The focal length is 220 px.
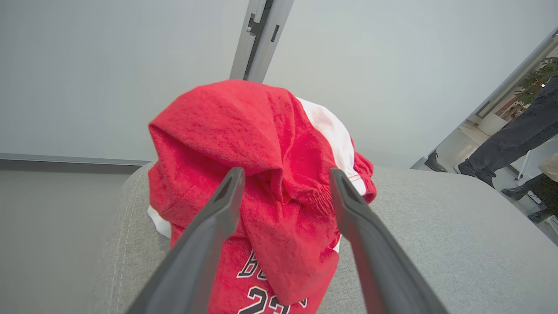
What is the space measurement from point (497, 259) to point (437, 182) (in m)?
0.21

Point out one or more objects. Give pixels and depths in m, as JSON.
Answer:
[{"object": "seat", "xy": [436, 227], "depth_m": 0.365}, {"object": "clothing", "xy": [270, 131], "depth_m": 0.147}]

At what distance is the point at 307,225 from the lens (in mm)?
160

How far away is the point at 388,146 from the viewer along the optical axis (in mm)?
889

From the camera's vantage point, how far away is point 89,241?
45.8 centimetres

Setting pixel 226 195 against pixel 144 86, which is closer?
pixel 226 195

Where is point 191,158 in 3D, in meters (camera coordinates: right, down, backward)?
(-0.058, 0.001, -0.143)

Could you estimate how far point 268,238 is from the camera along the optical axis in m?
0.15

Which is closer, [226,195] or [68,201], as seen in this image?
[226,195]

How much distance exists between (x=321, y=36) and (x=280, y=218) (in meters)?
0.48

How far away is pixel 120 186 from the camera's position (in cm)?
57.8

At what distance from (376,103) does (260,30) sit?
1.455ft

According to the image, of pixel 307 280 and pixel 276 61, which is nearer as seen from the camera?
pixel 307 280

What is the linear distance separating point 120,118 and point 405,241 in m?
0.61

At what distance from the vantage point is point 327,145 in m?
0.17

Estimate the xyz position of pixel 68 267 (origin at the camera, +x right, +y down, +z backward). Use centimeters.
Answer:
(-42.5, 22.2, -41.1)

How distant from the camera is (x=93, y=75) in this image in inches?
16.02

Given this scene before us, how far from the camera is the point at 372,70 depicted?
598 millimetres
